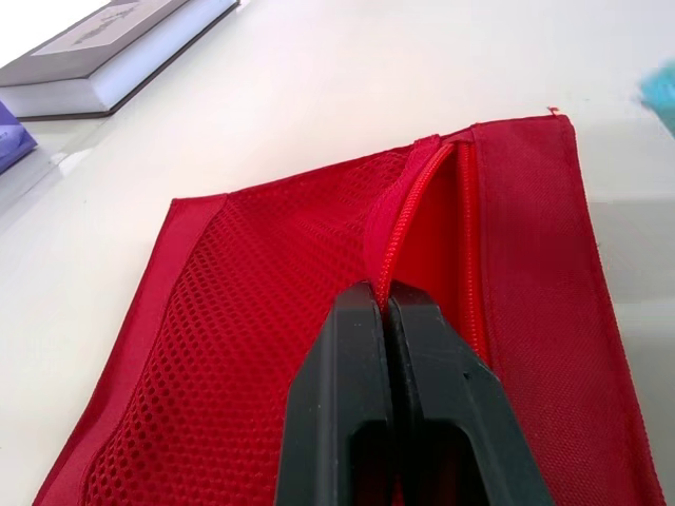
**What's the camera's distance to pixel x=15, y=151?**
32.8 cm

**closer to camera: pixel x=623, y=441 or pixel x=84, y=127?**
Pixel x=623, y=441

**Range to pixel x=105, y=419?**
14.0 cm

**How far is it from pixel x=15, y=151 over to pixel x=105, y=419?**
29.8 cm

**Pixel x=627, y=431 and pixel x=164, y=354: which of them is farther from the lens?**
Pixel x=164, y=354

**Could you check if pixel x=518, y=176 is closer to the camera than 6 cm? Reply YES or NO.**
NO

